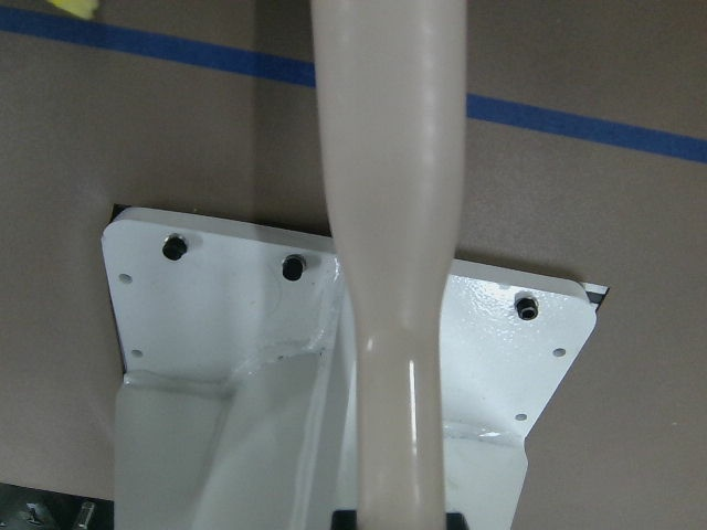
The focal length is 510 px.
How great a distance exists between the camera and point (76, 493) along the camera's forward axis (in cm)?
43.5

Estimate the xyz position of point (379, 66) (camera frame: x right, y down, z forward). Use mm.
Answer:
(6, -44, 115)

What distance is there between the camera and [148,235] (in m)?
0.255

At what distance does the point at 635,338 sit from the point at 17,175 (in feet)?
1.110

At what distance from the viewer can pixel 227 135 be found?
0.233 m

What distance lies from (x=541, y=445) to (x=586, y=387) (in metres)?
0.063

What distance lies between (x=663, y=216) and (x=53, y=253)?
1.032 ft

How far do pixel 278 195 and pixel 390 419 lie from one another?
15.6 centimetres

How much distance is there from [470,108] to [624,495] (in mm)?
324

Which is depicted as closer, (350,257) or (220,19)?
(350,257)

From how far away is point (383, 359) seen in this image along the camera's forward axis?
0.117m

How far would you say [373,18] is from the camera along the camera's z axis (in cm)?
11.4

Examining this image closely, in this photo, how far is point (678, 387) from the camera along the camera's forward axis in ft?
1.004

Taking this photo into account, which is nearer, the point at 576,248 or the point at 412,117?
the point at 412,117

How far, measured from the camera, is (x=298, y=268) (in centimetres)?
25.4

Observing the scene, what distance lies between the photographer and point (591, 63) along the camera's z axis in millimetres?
203

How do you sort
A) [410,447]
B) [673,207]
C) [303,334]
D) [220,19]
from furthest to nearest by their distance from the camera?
[303,334]
[673,207]
[220,19]
[410,447]

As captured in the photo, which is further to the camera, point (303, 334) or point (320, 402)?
point (303, 334)

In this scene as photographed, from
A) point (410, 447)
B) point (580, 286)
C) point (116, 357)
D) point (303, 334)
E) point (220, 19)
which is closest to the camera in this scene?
point (410, 447)

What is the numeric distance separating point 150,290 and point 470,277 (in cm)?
17.0

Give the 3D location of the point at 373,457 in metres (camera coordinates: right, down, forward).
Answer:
(0.004, 0.045, 0.117)

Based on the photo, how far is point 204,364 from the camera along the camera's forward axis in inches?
12.22

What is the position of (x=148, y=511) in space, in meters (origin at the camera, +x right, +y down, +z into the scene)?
(-0.111, 0.134, 0.274)
